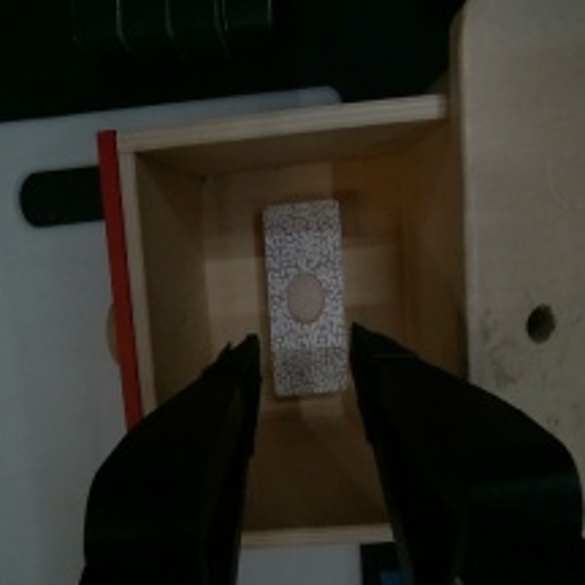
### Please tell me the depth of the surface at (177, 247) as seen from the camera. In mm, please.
183 mm

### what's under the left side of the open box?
A white board with a slot.

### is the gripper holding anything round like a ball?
No, no ball there.

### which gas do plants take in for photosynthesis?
Carbon dioxide.

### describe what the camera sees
Two black gripper fingers reach over an open wooden box with a red front edge, and a speckled rectangular block with a plain oval in its middle lies inside.

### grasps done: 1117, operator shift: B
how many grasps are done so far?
1117 grasps are done so far.

